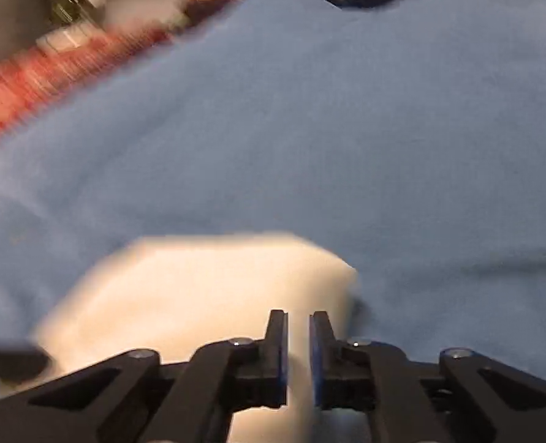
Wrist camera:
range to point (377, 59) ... 49.7 centimeters.
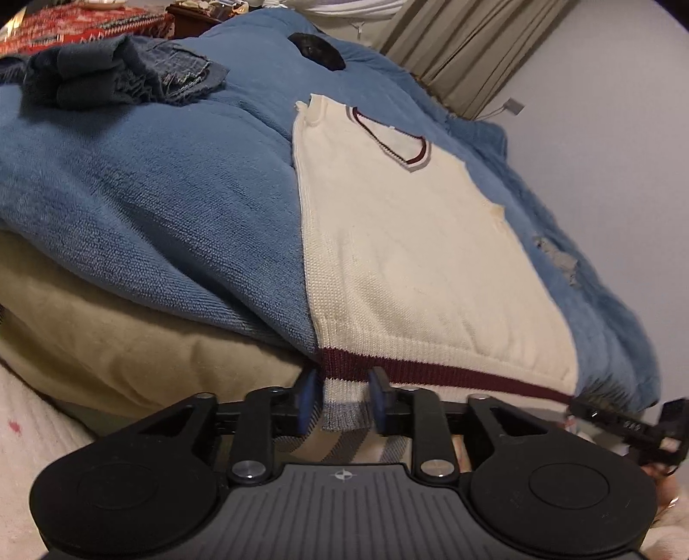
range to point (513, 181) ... 132.2 centimeters.
